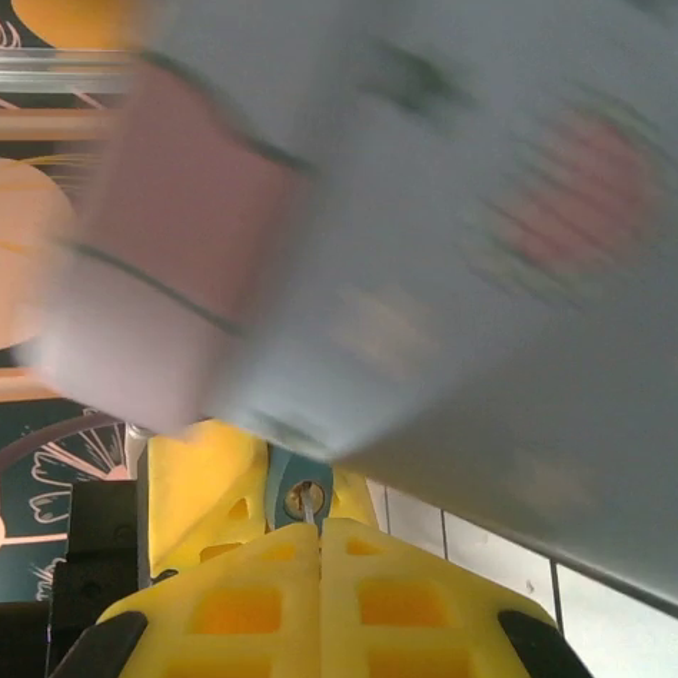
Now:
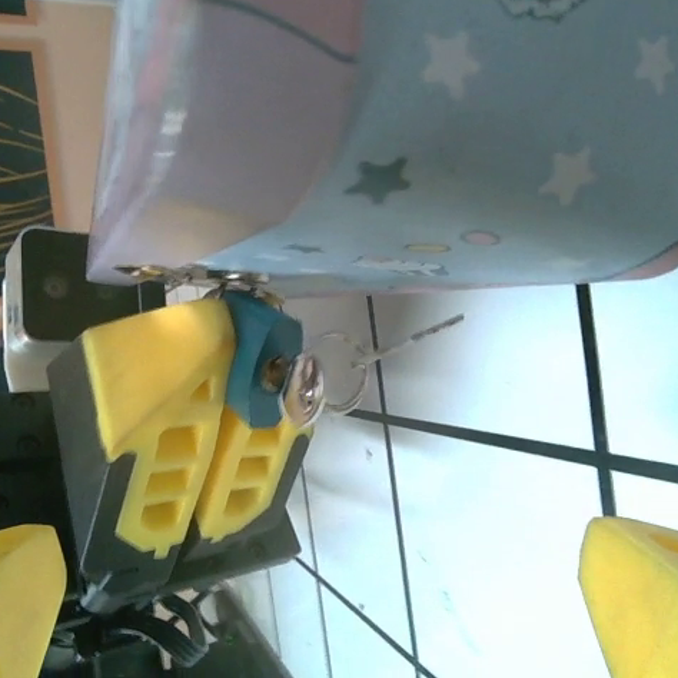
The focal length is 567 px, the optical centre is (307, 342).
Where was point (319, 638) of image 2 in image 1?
out of view
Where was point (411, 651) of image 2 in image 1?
out of view
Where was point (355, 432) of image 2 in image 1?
[514, 559]
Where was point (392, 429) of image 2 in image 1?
[561, 570]
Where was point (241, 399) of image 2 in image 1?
moved
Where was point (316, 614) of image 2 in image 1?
out of view
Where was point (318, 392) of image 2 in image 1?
moved
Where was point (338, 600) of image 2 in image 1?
out of view
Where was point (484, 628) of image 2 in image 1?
out of view
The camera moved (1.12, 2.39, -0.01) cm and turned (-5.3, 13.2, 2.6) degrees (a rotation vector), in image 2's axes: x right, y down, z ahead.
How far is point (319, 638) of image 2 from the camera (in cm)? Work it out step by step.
Same point in image 1: out of view, so can't triangulate
Estimated depth ≈ 32.5 cm
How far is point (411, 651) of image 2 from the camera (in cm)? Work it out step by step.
Same point in image 1: out of view, so can't triangulate
Estimated depth ≈ 22.7 cm
